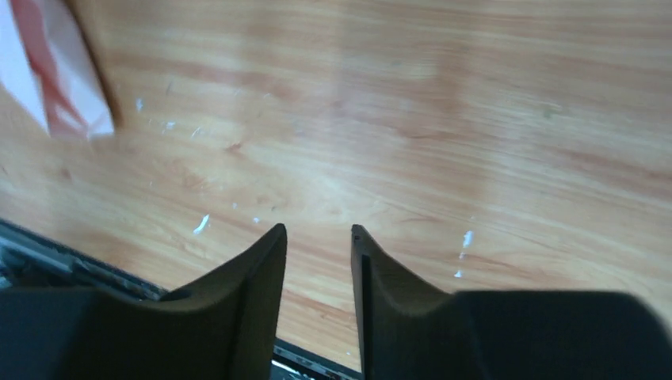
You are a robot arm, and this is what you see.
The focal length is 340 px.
The depth of the spot at pixel 593,44 is 7.8in.
The spot at pixel 588,59 lies at roughly 7.9in from the camera.
Relative to the camera, the spot at pixel 66,67 sits at a depth of 12.3in.
From the viewpoint, the spot at pixel 116,20 is farther than the spot at pixel 394,29 by approximately 3.2in.
The estimated distance from the spot at pixel 116,20 to the spot at pixel 257,93 is 6.4in.
The distance between the lens and the spot at pixel 242,89 is 11.5in.
From the viewpoint of this photo, the spot at pixel 257,93 is 11.3in away.
